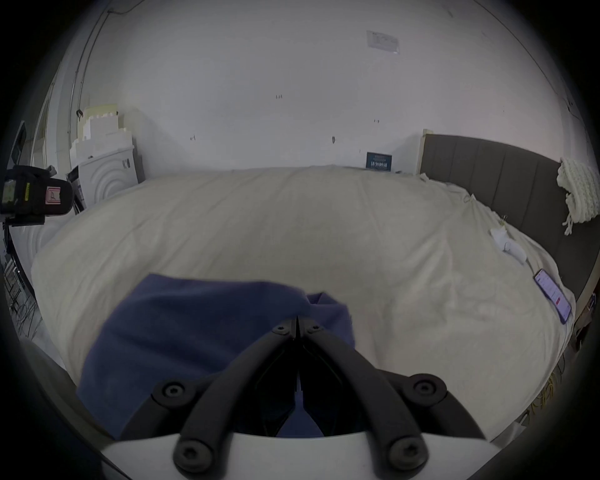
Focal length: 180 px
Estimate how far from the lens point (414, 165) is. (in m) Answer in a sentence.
From the viewpoint of this photo, point (414, 165) is 0.988 m away.
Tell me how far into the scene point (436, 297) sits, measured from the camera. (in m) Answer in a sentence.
From the viewpoint of this photo, point (436, 297) is 0.173 m away.
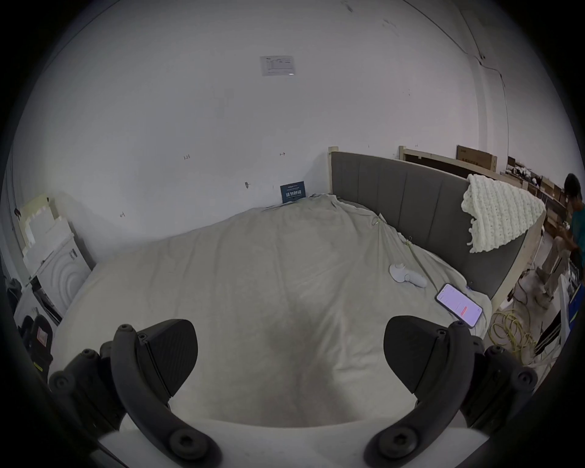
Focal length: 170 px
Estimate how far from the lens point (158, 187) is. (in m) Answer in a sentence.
From the viewpoint of this photo, point (158, 187) is 0.884 m away.
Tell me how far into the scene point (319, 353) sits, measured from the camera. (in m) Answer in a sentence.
From the viewpoint of this photo, point (319, 353) is 0.338 m away.
